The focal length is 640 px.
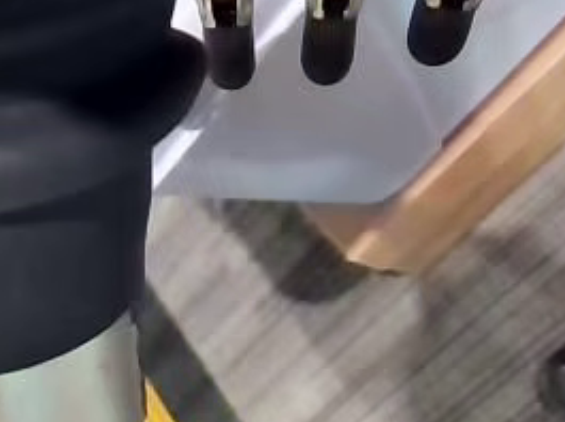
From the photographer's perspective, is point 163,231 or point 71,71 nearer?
point 71,71

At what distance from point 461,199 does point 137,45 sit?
507mm

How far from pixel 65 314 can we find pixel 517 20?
14.84 inches

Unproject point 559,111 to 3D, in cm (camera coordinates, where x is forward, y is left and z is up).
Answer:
(52.3, -21.3, 7.7)

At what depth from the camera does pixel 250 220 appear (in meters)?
0.731

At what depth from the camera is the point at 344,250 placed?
489mm

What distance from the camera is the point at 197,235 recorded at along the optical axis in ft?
2.488

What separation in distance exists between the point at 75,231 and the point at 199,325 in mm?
697

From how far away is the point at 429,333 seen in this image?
63.3 cm

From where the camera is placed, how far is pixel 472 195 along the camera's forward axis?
546mm

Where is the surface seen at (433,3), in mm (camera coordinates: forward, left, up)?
(161, -36, 50)

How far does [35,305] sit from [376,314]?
2.007 feet

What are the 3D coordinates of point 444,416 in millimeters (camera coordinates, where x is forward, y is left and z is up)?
(620, -151, -192)

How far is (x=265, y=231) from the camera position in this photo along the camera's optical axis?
72.1 cm

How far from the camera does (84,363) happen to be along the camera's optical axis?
7.4cm

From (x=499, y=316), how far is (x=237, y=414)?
0.294 meters

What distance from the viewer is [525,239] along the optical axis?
23.94 inches

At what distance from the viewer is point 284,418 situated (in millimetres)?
685

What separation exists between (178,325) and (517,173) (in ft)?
1.320
